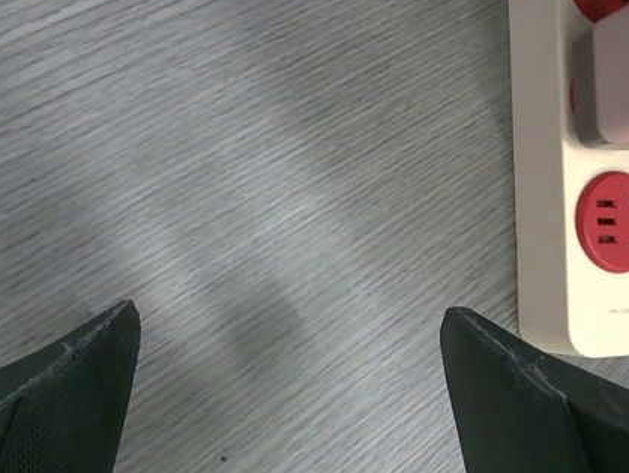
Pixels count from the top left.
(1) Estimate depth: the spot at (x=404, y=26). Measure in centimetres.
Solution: around 21.6 cm
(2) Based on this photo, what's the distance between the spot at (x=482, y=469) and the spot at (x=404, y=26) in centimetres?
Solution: around 15.7 cm
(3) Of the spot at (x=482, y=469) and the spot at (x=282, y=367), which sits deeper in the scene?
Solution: the spot at (x=282, y=367)
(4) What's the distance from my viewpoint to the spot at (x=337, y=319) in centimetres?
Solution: around 19.7 cm
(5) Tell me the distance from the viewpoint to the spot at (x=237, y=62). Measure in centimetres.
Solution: around 18.9 cm
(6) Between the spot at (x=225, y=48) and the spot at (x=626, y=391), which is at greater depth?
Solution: the spot at (x=225, y=48)
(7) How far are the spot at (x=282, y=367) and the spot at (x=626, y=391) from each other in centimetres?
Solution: around 11.4 cm
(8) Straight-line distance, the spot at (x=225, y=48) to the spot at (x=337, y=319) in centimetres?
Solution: around 9.4 cm
